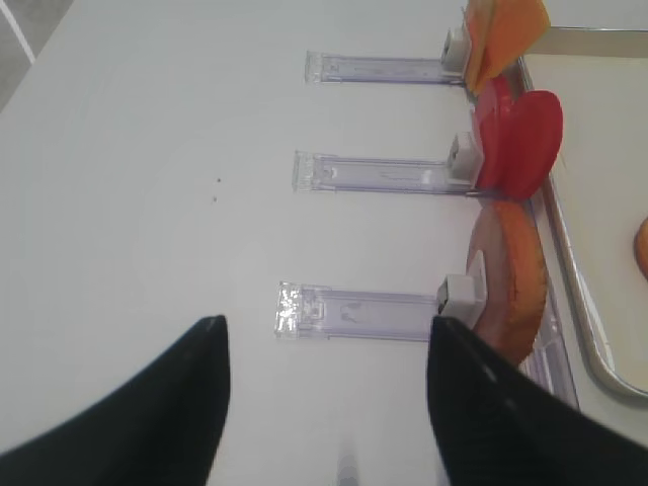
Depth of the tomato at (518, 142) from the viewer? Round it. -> 0.31 m.
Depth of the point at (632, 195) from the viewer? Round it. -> 0.34 m.
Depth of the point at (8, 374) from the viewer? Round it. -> 0.30 m.
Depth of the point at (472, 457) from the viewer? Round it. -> 0.09 m.
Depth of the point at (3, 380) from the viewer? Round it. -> 0.30 m.
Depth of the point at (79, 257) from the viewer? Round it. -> 0.35 m.
